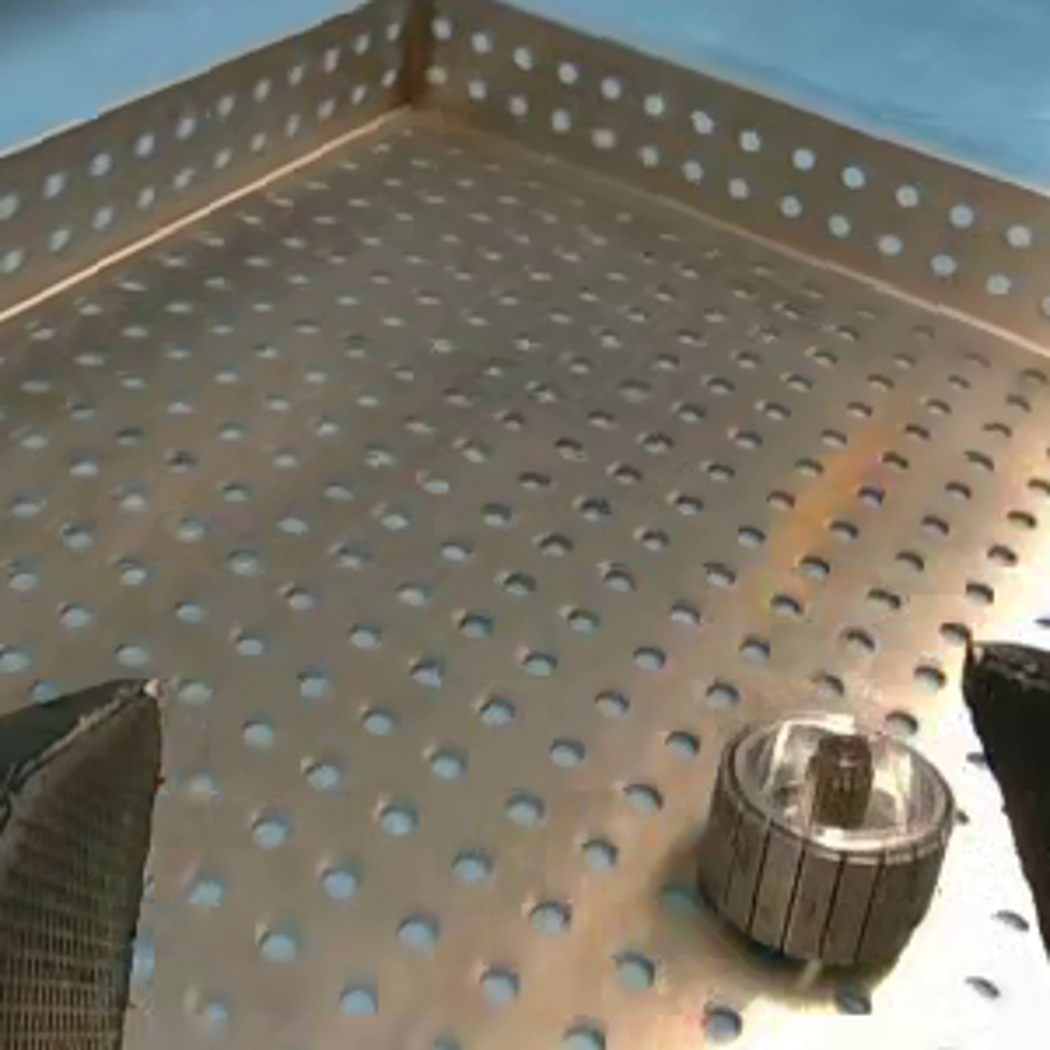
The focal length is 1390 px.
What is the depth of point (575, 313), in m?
0.329
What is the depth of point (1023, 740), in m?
0.099
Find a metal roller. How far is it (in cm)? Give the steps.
Location: (827, 834)
Opposite edges: (793, 958), (855, 721)
Size in the image = sqrt((855 - 793)^2 + (958 - 721)^2) = 245 px
Actual size ≈ 3.7 cm
Depth = focal length * actual size / size in the image = 1390 * 3.7 / 245 = 21.0 cm
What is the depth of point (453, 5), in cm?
38.0
